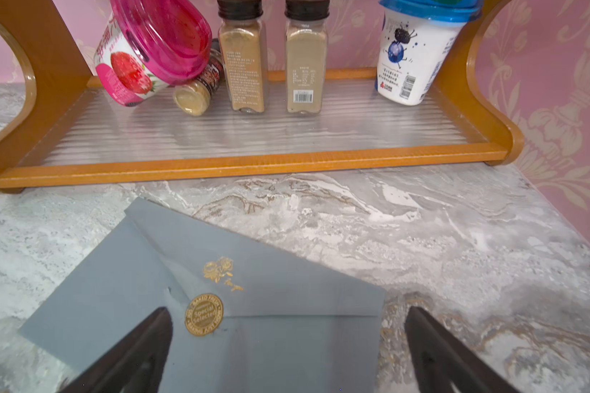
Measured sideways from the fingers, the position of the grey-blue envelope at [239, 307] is 3 cm to the left.
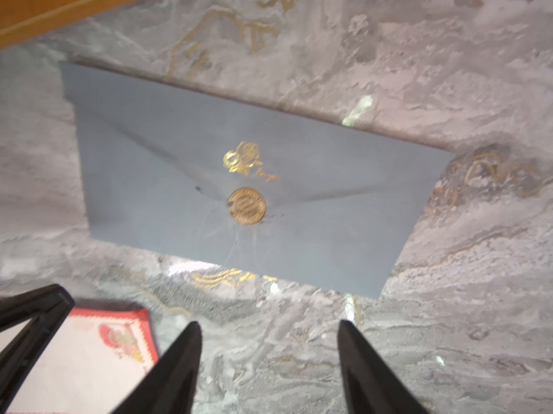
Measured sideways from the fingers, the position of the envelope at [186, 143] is 5 cm to the left.
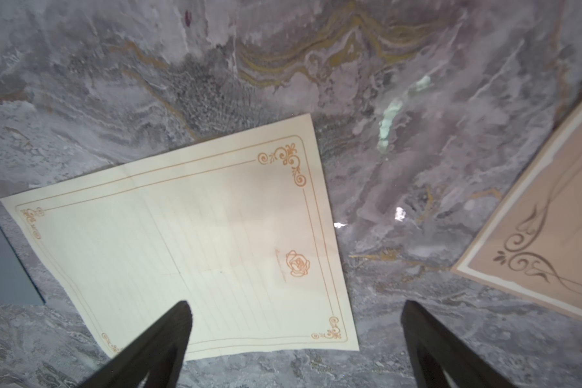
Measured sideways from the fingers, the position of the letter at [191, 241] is 6 cm to the left.
